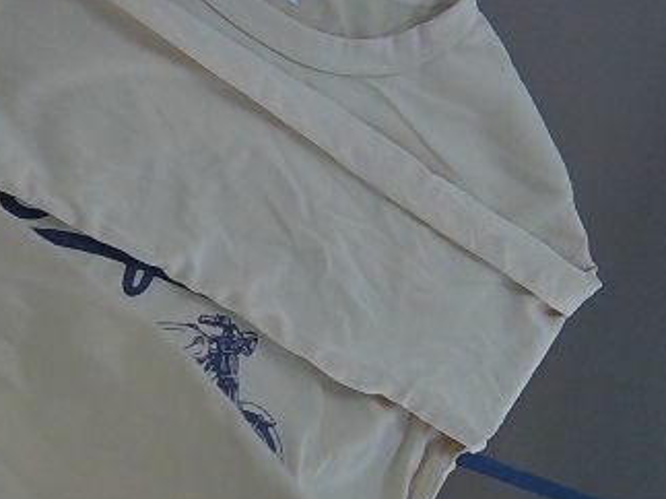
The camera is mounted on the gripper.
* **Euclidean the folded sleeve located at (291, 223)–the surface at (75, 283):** 0.242 meters
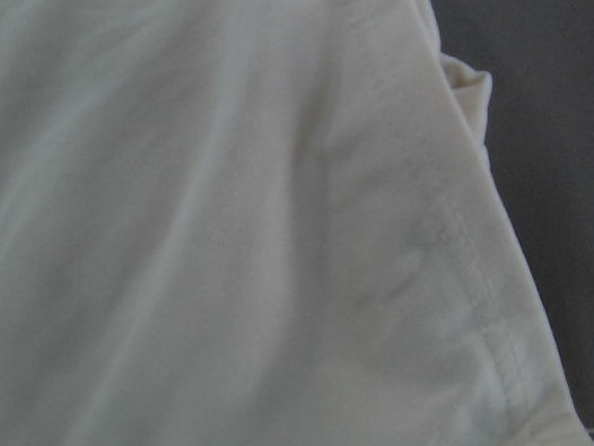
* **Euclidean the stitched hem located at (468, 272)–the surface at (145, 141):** 0.100 meters
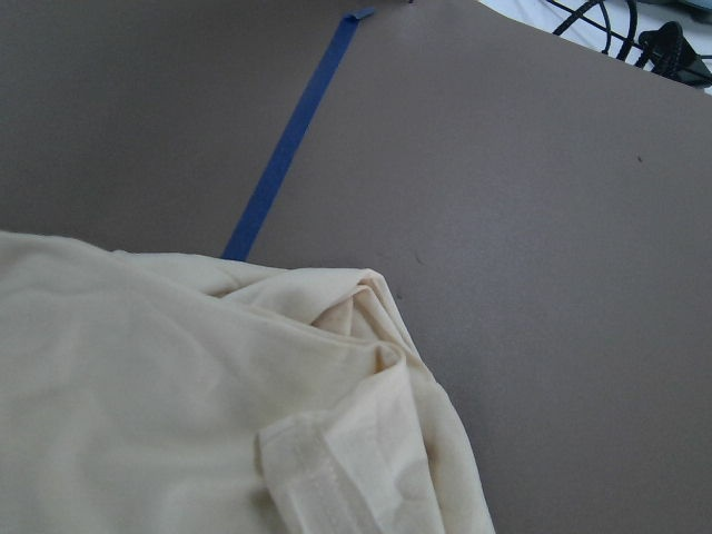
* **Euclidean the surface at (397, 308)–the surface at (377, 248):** 0.030 meters
